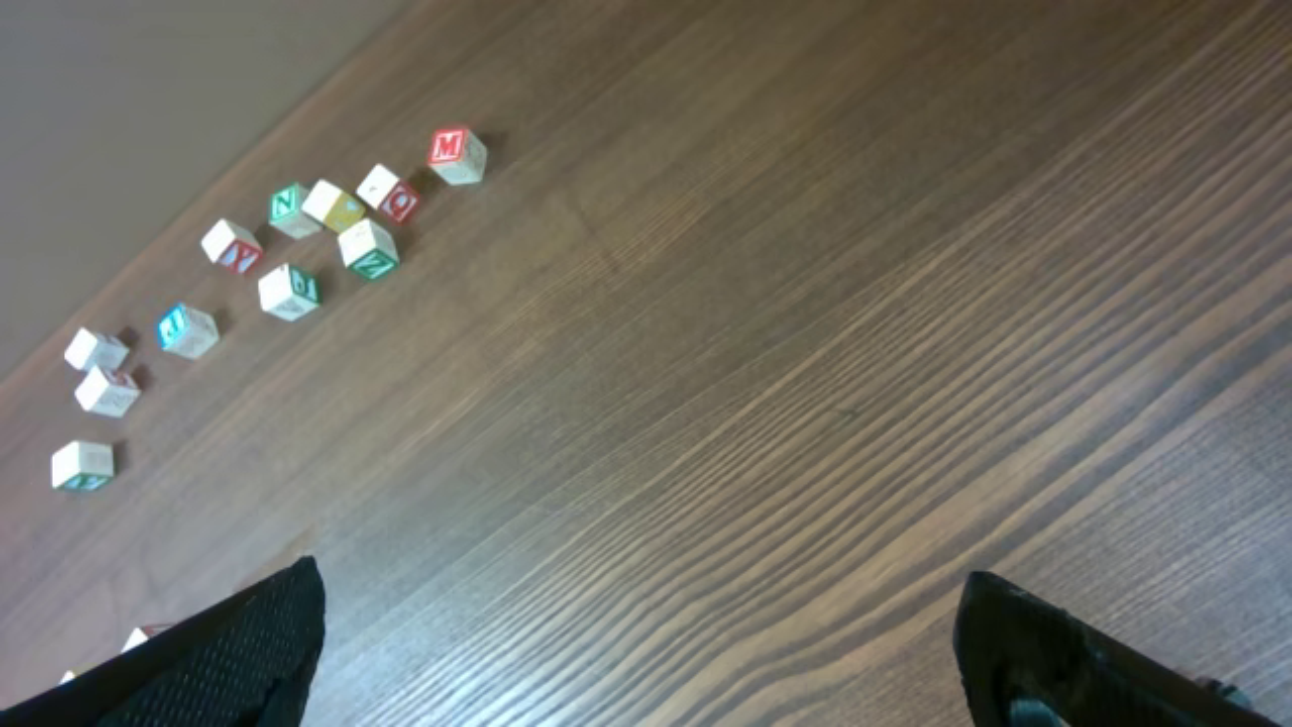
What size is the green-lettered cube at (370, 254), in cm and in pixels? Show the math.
Actual size ≈ 4.5 cm
Edge pixels: (351, 226), (385, 276)
Size in the image = √((385 - 351)² + (276 - 226)²) = 60 px
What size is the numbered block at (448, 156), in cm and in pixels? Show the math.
Actual size ≈ 4.2 cm
Edge pixels: (428, 156), (485, 156)
Size in the image = 485 - 428 = 57 px
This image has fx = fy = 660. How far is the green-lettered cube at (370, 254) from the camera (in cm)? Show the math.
Distance = focal length · actual size / size in the image = 660 · 4.5 / 60 = 49.5 cm
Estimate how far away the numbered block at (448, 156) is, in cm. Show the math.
Distance = focal length · actual size / size in the image = 660 · 4.2 / 57 = 48.6 cm
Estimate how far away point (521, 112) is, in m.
0.524
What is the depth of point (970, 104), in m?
0.401
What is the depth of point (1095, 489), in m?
0.320
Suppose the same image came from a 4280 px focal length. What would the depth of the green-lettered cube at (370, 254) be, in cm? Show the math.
Distance = focal length · actual size / size in the image = 4280 · 4.5 / 60 = 321.0 cm
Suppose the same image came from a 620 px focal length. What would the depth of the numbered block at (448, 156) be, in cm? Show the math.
Distance = focal length · actual size / size in the image = 620 · 4.2 / 57 = 45.7 cm
